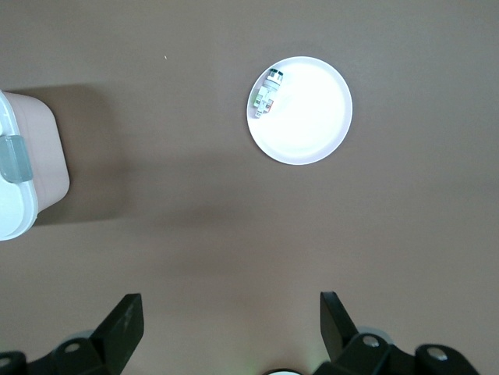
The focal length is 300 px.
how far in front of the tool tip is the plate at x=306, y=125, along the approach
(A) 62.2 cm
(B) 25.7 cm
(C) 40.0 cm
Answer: (C)
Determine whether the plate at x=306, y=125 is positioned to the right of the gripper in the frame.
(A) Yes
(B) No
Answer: (A)
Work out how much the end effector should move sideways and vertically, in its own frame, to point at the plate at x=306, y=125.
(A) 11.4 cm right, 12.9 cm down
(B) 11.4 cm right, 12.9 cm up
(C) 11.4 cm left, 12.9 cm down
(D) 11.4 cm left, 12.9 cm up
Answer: (B)
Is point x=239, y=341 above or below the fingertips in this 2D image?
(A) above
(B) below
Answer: (B)
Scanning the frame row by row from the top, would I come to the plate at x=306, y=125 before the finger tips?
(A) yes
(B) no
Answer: (A)
